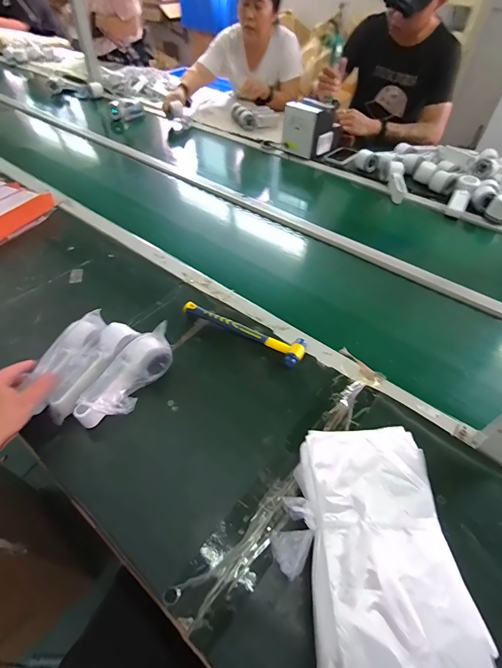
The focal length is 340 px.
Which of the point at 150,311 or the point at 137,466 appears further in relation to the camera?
the point at 150,311

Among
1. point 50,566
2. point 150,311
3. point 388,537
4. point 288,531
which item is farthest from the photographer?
point 50,566

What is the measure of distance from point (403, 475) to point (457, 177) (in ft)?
3.068

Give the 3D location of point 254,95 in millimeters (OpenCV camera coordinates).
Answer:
(13, -992, 1417)

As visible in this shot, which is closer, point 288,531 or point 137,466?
point 288,531

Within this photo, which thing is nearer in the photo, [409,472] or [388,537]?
[388,537]

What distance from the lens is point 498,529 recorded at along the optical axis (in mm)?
433

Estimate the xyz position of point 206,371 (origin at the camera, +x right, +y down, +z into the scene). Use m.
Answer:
(-0.077, 0.065, 0.596)

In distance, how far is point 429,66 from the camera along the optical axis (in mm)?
1211

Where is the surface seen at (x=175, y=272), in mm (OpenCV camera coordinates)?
(-166, -135, 749)

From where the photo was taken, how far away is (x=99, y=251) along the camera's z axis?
32.21 inches

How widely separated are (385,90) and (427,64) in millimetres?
155

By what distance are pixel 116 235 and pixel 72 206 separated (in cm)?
18.6

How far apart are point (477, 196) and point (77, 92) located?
1784mm

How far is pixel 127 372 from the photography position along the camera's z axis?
0.521m

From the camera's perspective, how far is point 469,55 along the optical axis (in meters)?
1.916

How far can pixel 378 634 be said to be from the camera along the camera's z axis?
32.2 centimetres

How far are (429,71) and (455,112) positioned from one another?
1.200m

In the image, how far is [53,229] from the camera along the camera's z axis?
875 millimetres

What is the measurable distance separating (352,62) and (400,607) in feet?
5.463

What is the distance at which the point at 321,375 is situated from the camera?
1.906ft

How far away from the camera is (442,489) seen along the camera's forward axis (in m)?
0.458

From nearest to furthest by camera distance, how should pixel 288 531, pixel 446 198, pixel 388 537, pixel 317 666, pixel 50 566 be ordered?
pixel 317 666 < pixel 388 537 < pixel 288 531 < pixel 50 566 < pixel 446 198
